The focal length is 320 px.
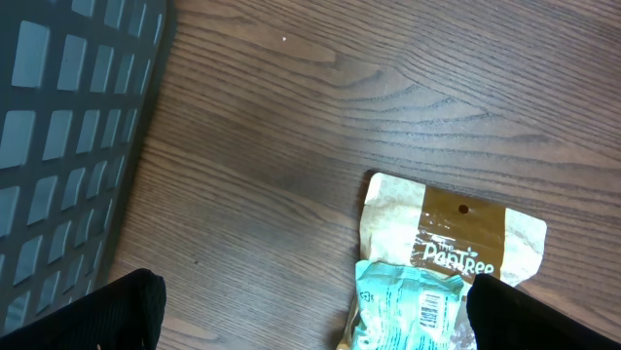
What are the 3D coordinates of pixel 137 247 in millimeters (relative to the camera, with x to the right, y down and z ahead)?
(-163, 68, 296)

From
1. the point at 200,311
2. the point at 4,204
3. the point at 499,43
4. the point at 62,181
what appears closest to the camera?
the point at 4,204

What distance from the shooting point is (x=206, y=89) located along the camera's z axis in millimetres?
268

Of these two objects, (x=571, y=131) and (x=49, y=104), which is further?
(x=571, y=131)

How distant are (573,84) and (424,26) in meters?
0.127

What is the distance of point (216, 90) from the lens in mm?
268

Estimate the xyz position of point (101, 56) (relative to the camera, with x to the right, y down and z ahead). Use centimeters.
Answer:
(-11.8, -6.7, 17.7)

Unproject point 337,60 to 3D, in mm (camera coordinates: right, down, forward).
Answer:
(22, -93, 257)

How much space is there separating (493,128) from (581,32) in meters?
0.094

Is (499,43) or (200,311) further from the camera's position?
(200,311)

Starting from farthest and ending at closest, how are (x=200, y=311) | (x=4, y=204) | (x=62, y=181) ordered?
(x=200, y=311) → (x=62, y=181) → (x=4, y=204)

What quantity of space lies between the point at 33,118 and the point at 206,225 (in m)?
0.165

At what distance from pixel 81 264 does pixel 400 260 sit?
0.242 m

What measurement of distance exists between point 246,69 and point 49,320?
23.2cm

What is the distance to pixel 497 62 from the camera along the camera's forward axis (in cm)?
24.9

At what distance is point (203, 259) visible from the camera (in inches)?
11.57

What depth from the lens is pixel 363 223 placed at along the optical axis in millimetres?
254

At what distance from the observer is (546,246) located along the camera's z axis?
27.0cm

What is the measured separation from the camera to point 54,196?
175 millimetres

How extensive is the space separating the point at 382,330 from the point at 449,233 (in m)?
0.096

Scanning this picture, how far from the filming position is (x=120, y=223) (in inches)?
11.42

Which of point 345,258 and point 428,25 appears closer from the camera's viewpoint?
point 428,25

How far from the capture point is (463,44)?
0.248 m
